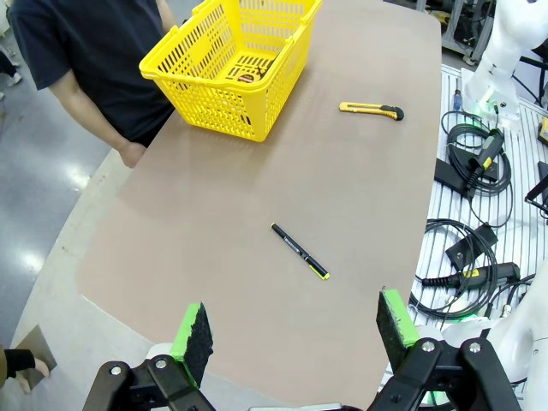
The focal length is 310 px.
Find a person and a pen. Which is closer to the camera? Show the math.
Person: at (86, 60), depth ≈ 58.5 cm
Pen: at (300, 250), depth ≈ 51.4 cm
Comparison: 51.4 < 58.5
Closer to the camera: pen
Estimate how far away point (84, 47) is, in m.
0.555
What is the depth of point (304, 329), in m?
0.463
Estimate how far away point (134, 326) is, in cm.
48.3
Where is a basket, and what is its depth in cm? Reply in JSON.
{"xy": [233, 64], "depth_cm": 73.7}
